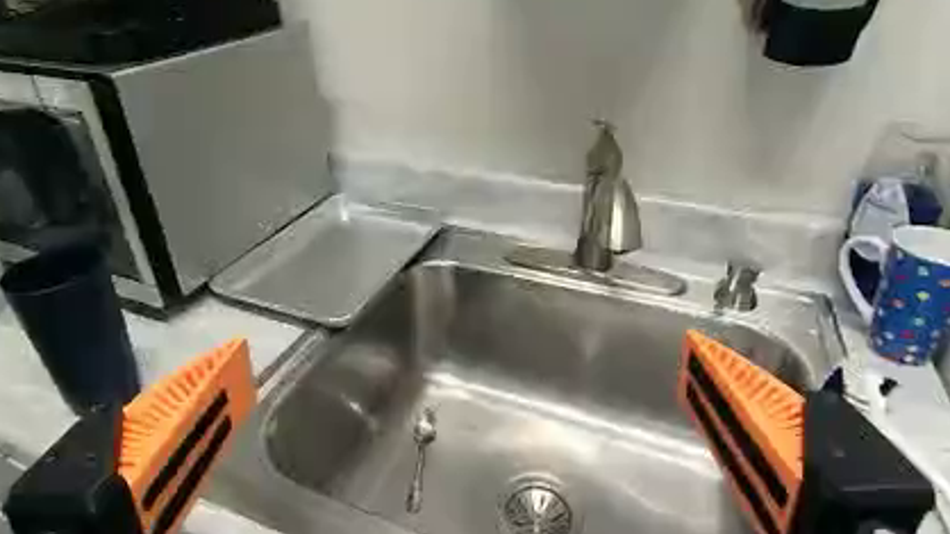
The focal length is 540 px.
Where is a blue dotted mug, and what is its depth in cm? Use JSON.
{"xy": [930, 296], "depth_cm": 56.1}
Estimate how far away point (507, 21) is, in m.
0.761
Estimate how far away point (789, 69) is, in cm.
66.2
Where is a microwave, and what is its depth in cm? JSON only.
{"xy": [232, 160], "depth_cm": 74.4}
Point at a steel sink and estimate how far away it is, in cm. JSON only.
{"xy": [648, 453], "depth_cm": 73.1}
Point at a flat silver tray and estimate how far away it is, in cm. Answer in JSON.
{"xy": [328, 257], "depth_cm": 80.6}
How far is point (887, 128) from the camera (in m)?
0.648
